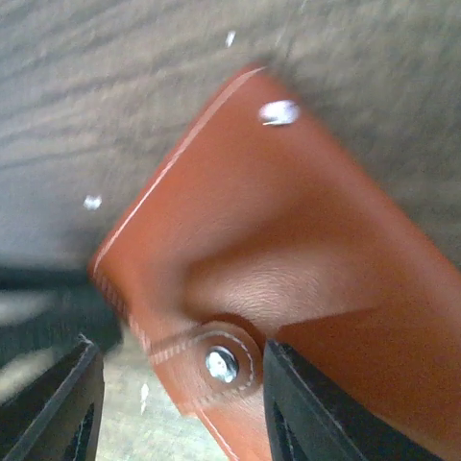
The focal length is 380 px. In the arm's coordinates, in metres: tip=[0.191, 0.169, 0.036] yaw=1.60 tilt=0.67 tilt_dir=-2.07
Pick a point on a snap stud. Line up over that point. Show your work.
Snap stud: pixel (222, 363)
Spot straight below the gripper: (217, 341)
Error right in the image ≈ 0.002 m
Error up in the image ≈ -0.006 m
Image right, in the arm's axes = (cos(yaw), sin(yaw)) = (cos(1.60), sin(1.60)) = (-0.029, 1.000)
Image up, in the arm's axes = (-sin(yaw), cos(yaw)) = (-1.000, -0.029)
Move = error right × image right + error up × image up = 0.002 × (-0.029, 1.000) + (-0.006) × (-1.000, -0.029) = (0.006, 0.002) m
New position = tip + move = (0.191, 0.169) + (0.006, 0.002) = (0.197, 0.171) m
Length of the move = √(0.006² + 0.002²) = 0.006 m
Lined up to begin with (within 0.02 m)? 0.006 < 0.02, so yes
